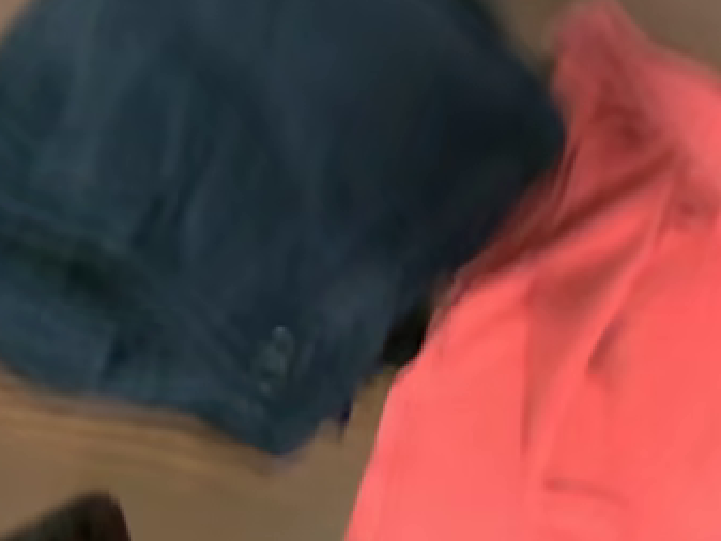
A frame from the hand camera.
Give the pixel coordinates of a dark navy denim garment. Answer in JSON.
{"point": [195, 174]}
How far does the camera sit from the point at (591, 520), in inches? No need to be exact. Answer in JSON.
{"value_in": 14}
